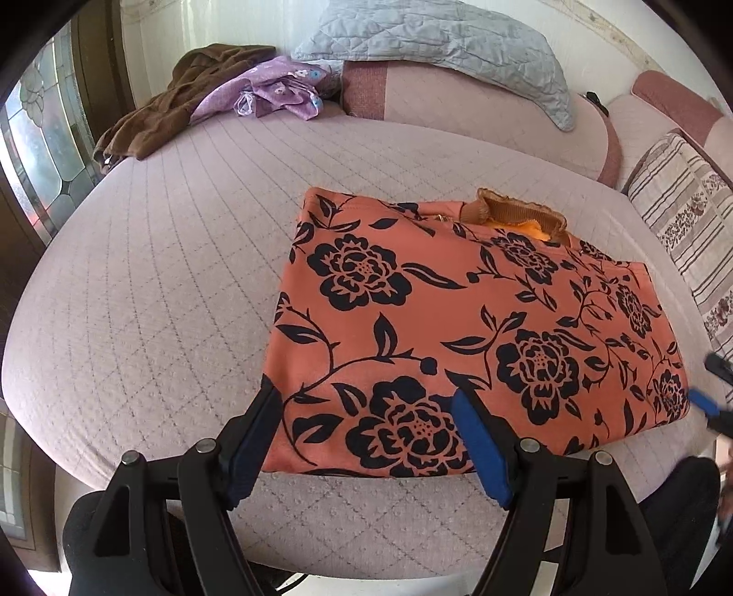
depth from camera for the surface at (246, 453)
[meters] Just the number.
0.073

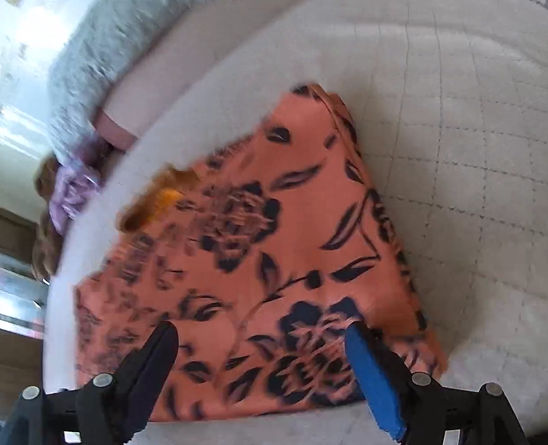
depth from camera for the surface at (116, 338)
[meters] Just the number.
0.245

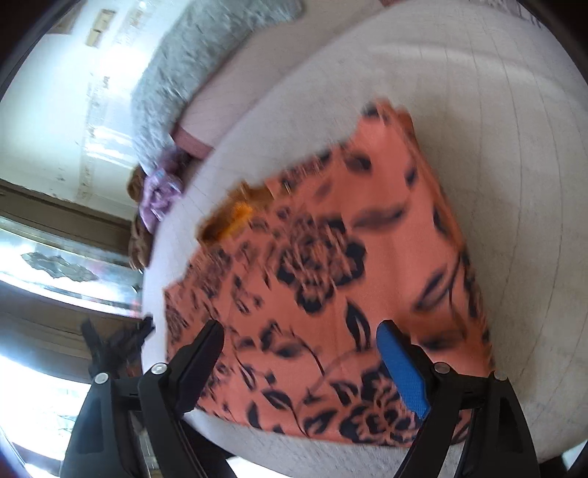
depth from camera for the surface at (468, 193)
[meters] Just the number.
0.118

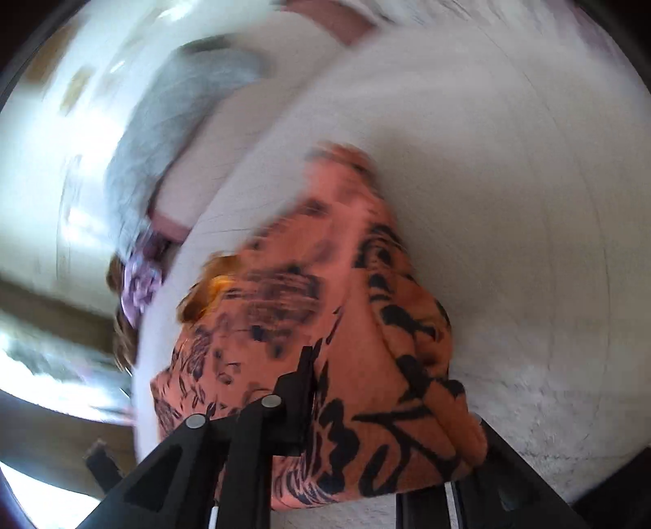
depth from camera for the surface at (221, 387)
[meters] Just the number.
0.199

